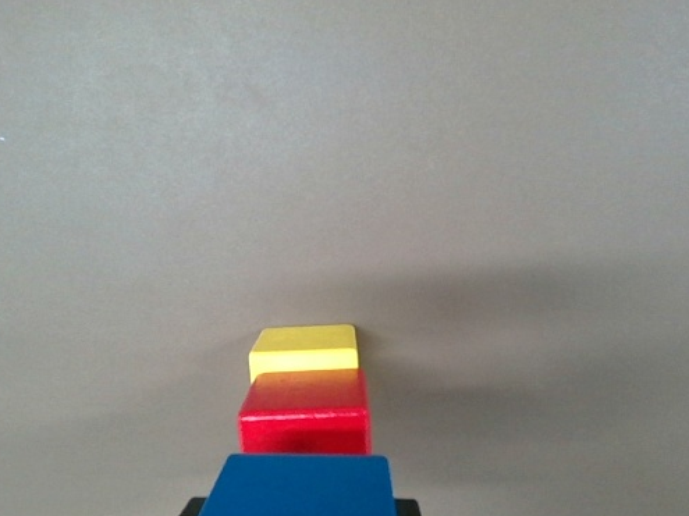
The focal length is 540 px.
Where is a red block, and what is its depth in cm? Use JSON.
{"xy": [305, 410], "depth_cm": 19.9}
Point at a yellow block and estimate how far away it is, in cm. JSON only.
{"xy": [284, 348], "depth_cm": 24.9}
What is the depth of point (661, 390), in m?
0.301
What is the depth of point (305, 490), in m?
0.144
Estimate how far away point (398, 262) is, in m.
0.282
